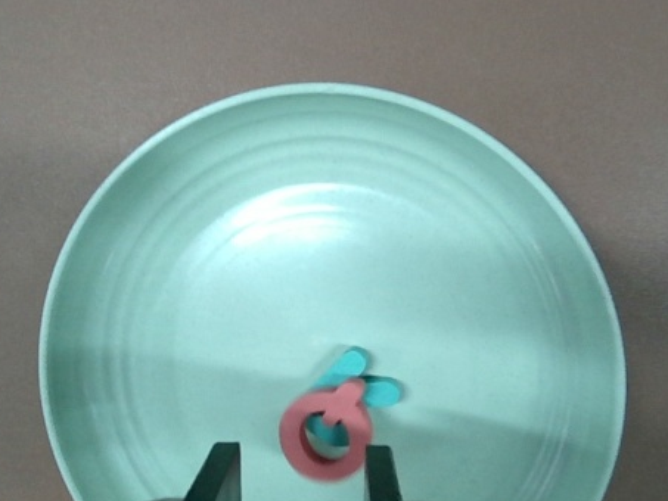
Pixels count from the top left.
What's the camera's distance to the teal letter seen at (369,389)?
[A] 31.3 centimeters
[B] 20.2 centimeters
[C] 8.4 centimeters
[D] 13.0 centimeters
[B] 20.2 centimeters
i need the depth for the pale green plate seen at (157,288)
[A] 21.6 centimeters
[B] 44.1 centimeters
[A] 21.6 centimeters
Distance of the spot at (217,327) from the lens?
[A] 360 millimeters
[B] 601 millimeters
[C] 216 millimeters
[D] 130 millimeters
[C] 216 millimeters
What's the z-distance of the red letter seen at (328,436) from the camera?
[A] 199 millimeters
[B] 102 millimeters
[A] 199 millimeters
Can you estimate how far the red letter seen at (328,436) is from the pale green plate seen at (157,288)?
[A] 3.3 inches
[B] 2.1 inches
[A] 3.3 inches
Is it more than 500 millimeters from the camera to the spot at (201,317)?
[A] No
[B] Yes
[A] No
